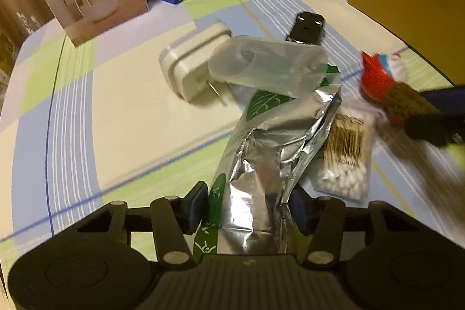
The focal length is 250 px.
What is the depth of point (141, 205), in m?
0.175
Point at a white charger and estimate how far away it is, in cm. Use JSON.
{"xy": [184, 58], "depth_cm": 17.5}
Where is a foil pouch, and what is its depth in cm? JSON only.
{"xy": [280, 133], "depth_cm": 13.7}
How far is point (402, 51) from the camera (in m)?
0.238
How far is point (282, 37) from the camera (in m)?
0.258
